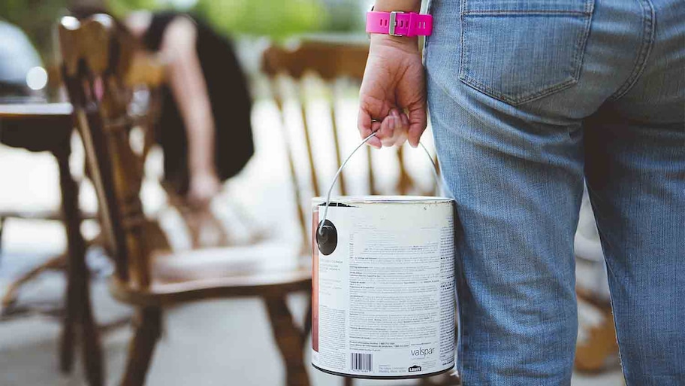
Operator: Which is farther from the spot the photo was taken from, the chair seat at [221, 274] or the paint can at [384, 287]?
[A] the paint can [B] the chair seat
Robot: [B] the chair seat
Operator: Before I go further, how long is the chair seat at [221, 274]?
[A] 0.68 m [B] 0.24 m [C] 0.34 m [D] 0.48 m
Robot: [C] 0.34 m
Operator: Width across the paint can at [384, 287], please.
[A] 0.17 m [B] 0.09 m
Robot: [A] 0.17 m
